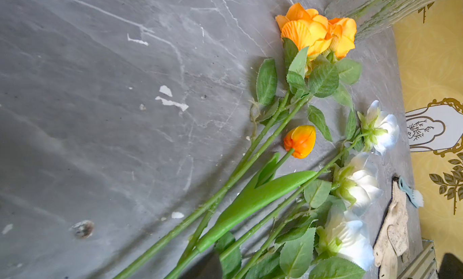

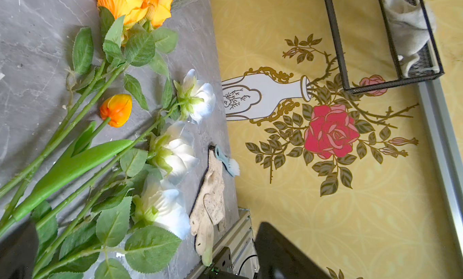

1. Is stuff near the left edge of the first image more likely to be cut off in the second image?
Yes.
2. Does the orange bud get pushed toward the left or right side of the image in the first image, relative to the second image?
Right.
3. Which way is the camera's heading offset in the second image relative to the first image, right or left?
Right.
